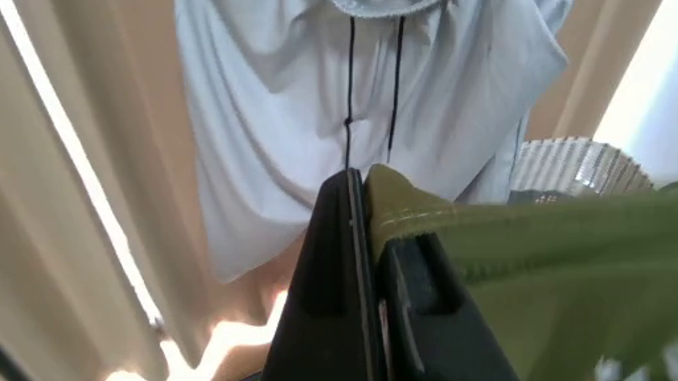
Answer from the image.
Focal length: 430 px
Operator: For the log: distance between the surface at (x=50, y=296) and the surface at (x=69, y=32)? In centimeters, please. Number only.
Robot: 54.5
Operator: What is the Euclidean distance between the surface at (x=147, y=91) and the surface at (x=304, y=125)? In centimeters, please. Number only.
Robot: 26.4
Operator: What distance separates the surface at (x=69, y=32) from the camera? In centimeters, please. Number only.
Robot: 52.5
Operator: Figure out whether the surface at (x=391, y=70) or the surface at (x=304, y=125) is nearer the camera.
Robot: surface at (x=391, y=70)
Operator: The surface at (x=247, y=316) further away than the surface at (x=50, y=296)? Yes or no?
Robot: yes
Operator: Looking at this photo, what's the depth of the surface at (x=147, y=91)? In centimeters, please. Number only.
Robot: 66.8
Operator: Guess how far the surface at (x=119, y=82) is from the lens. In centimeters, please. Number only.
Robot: 62.9
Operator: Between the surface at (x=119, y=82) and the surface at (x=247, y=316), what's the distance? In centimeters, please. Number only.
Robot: 67.8
